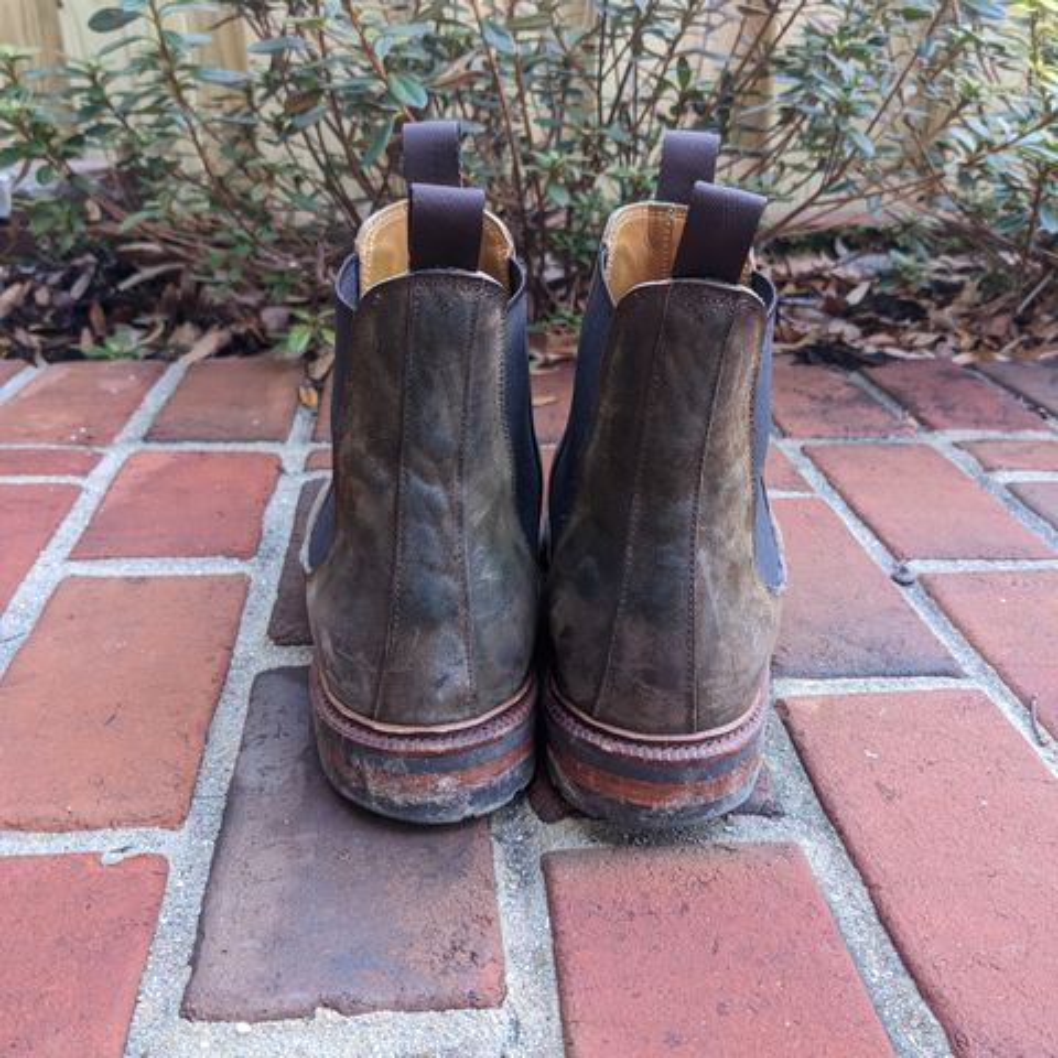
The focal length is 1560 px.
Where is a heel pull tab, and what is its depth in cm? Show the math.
Pixel: (717, 232)
Endpoints: (695, 278), (737, 188)
Apparent span = sqrt((737 - 695)^2 + (278 - 188)^2) = 99 px
Real span: about 2.9 cm
Distance = focal length * real span / apparent span = 1560 * 2.9 / 99 = 45.7 cm
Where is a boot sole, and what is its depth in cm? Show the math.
Pixel: (426, 761)
Endpoints: (320, 757), (534, 765)
Apparent span = sqrt((534 - 320)^2 + (765 - 757)^2) = 214 px
Real span: about 6.9 cm
Distance = focal length * real span / apparent span = 1560 * 6.9 / 214 = 50.3 cm
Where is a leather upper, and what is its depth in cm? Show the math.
Pixel: (668, 519)
Endpoints: (651, 730), (686, 281)
Apparent span = sqrt((686 - 651)^2 + (730 - 281)^2) = 450 px
Real span: about 14.2 cm
Distance = focal length * real span / apparent span = 1560 * 14.2 / 450 = 49.2 cm
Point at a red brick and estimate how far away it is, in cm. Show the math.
Pixel: (333, 893)
Endpoints: (232, 792), (497, 1003)
Apparent span = sqrt((497 - 232)^2 + (1003 - 792)^2) = 339 px
Real span: about 10.6 cm
Distance = focal length * real span / apparent span = 1560 * 10.6 / 339 = 48.8 cm
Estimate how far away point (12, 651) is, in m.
0.606
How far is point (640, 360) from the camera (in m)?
0.469
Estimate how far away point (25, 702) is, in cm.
56.9
